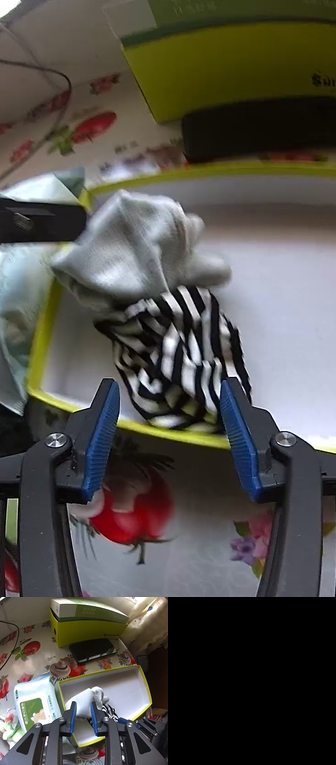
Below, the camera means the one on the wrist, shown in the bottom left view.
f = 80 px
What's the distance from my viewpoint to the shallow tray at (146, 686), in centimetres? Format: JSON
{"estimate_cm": 22.6}
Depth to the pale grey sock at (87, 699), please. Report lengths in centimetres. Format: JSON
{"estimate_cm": 14.0}
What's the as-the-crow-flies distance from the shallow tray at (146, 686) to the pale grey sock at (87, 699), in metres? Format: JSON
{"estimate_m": 0.241}
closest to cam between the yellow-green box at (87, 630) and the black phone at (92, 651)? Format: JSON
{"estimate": "yellow-green box"}
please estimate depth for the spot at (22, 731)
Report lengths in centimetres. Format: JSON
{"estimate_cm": 11.2}
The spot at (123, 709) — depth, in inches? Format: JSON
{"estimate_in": 8.1}
